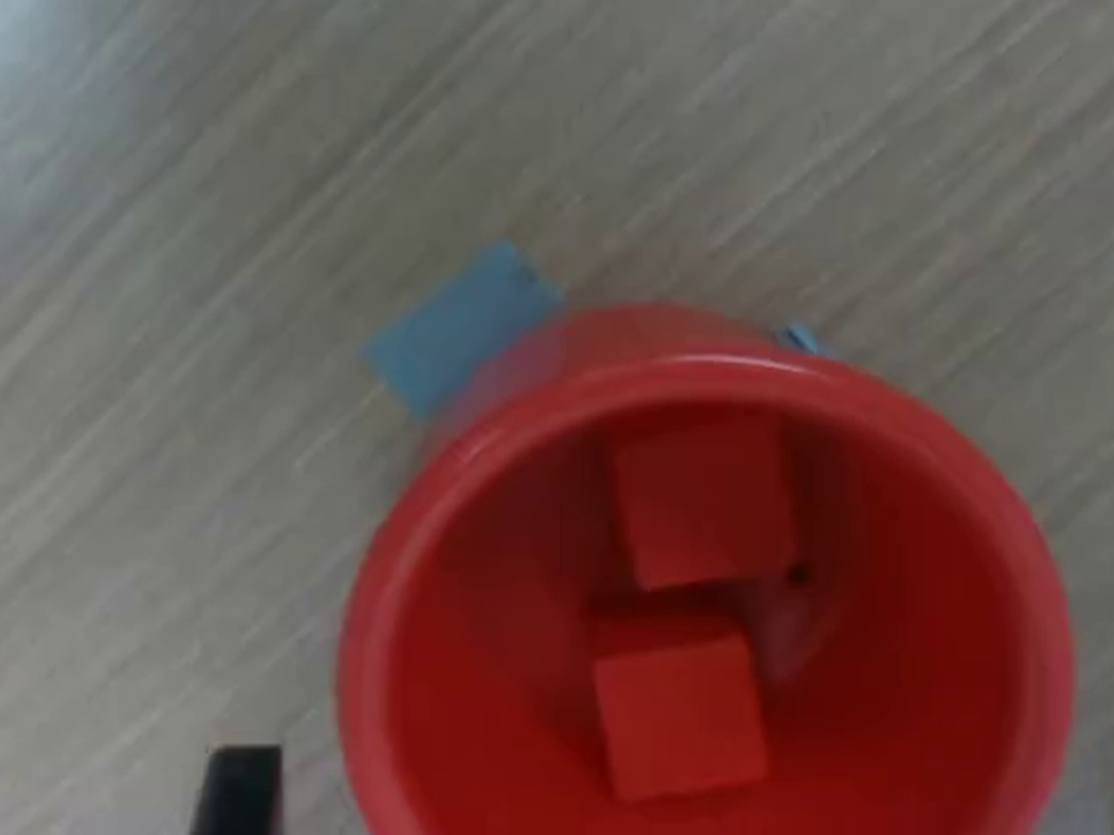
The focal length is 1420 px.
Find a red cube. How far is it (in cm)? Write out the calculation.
Pixel: (672, 672)
Endpoints: (664, 610), (691, 791)
Size in pixels = sqrt((691 - 664)^2 + (791 - 610)^2) = 183 px
Actual size: about 2.9 cm
Depth = focal length * actual size / size in pixels = 1420 * 2.9 / 183 = 22.5 cm
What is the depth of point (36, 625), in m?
0.269
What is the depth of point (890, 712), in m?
0.227
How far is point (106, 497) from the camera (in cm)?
26.4
